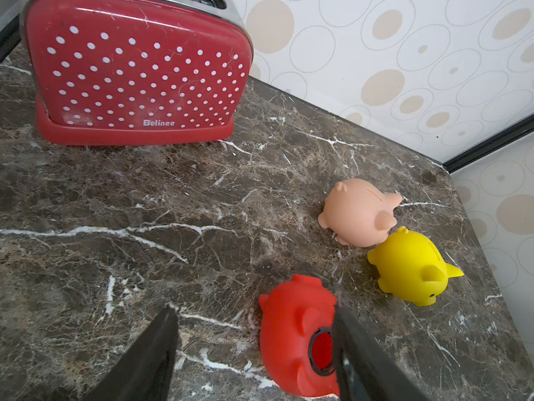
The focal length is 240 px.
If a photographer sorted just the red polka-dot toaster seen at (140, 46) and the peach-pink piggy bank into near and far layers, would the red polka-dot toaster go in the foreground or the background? The foreground.
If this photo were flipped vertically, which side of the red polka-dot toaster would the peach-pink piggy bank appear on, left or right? Right.
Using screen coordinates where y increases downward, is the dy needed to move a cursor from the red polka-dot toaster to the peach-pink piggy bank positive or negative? Positive.
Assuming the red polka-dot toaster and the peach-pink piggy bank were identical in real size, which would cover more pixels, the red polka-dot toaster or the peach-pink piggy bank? The red polka-dot toaster.
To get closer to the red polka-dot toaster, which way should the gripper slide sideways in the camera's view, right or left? Left.
